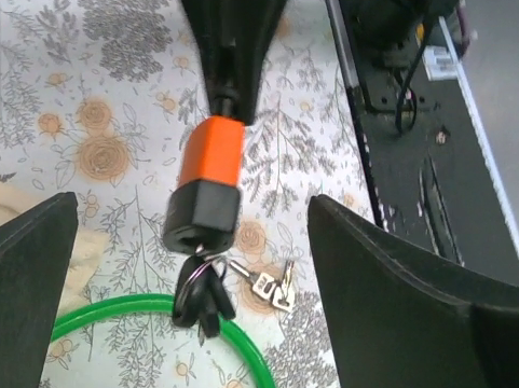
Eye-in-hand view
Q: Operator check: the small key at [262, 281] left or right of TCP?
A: I'm going with right.
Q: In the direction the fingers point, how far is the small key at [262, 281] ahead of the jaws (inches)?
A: About 2.9 inches, forward only.
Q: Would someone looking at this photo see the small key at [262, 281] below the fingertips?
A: Yes.
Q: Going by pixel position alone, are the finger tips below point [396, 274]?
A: No.
